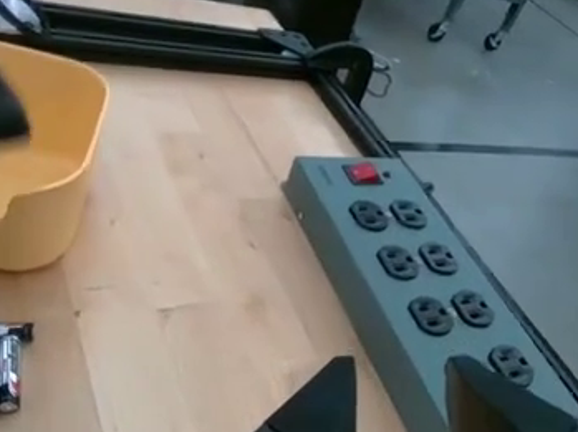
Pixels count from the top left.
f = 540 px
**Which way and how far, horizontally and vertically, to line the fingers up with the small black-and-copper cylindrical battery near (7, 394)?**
18.3 cm to the left / 9.1 cm down

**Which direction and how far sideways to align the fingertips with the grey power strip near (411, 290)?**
3.3 cm to the right

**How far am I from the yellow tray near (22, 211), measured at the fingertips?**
26.3 cm

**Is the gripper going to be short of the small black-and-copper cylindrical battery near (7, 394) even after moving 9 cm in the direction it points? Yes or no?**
yes

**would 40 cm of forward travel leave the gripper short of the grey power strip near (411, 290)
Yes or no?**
no

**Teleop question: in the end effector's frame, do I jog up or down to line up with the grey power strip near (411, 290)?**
down

